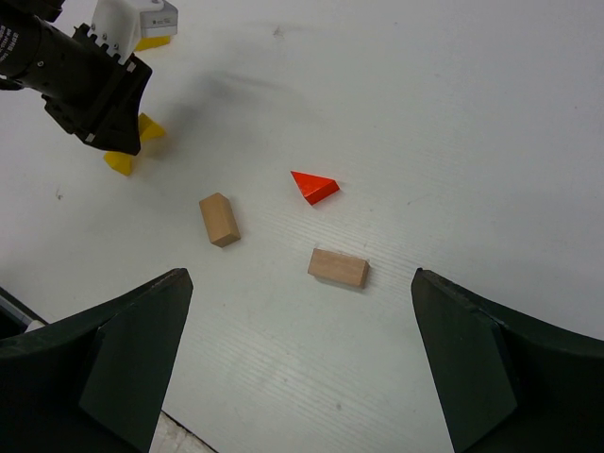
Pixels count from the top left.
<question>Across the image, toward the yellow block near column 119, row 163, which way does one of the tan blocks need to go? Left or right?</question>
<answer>left</answer>
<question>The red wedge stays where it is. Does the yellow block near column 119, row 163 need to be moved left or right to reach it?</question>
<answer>right</answer>
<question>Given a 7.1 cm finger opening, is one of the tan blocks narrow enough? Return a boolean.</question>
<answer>true</answer>
